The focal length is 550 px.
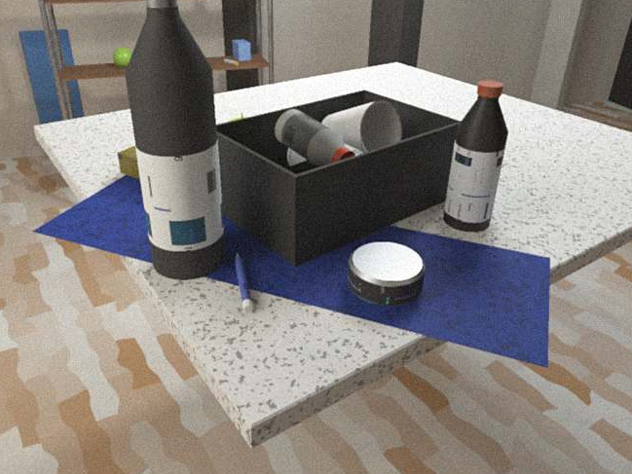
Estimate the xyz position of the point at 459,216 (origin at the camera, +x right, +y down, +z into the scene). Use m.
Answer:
(0.192, -0.028, 0.739)

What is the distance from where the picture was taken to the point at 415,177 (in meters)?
0.75

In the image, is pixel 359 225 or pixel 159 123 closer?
pixel 159 123

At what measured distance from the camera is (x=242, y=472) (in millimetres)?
1254

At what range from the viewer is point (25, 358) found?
5.036 ft

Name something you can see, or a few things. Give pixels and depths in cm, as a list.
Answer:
- cup [373, 128]: 83.7 cm
- bottle [176, 142]: 54.7 cm

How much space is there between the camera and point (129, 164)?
0.86m

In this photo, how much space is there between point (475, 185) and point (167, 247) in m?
0.39

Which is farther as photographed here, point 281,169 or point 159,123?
point 281,169

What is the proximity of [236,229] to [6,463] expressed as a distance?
95.2 centimetres

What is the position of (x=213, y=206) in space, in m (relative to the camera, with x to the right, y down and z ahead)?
(-0.115, -0.034, 0.611)

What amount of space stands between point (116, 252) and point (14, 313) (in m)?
1.25

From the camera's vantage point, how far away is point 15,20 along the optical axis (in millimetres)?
2419

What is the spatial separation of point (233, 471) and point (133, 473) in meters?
0.22

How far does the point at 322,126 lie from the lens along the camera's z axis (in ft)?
2.35

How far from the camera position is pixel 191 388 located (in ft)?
4.79

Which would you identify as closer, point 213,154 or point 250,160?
point 213,154

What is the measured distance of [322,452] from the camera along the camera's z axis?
130.7 centimetres
